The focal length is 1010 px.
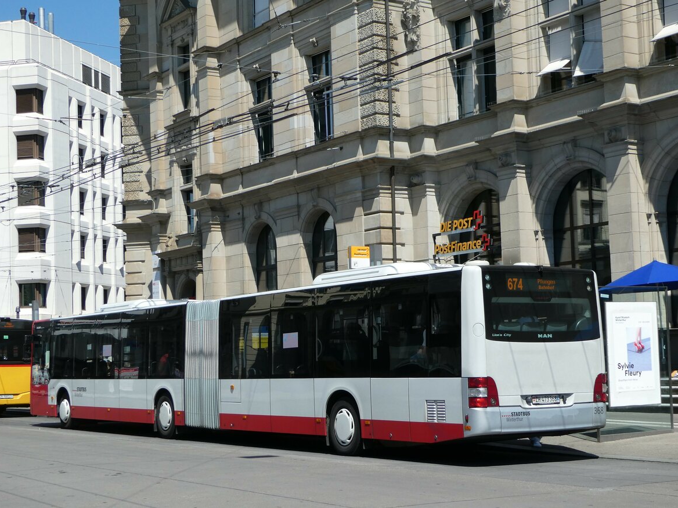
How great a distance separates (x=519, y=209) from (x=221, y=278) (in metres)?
14.3

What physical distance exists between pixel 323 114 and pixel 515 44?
26.7 ft

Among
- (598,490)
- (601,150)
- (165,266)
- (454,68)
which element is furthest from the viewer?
(165,266)

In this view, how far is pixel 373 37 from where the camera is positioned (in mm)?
29451

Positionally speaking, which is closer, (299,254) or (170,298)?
(299,254)

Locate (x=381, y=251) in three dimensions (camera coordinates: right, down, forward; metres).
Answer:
(1.21, -0.06, 28.59)

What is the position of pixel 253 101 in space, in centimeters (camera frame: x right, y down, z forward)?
(-299, -535, 3538)

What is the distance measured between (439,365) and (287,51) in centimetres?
2114

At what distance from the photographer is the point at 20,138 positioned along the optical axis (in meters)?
68.4

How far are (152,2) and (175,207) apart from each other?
8.71 metres

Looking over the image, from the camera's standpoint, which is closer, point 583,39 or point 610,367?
point 610,367

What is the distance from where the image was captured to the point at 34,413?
27.3 metres

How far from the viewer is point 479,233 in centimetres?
2779

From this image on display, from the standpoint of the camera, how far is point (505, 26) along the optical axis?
26.5m

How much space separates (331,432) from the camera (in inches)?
648

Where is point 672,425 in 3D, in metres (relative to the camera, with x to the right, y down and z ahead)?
(5.62, 2.89, 16.96)

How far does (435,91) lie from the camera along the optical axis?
29292 mm

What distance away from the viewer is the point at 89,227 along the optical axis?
7472 cm

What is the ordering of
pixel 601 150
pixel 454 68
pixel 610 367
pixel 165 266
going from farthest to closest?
pixel 165 266 → pixel 454 68 → pixel 601 150 → pixel 610 367

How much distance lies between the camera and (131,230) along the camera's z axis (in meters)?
43.6

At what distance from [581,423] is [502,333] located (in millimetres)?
1839

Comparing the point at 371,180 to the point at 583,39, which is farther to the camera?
the point at 371,180

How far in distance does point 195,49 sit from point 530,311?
26.8 metres
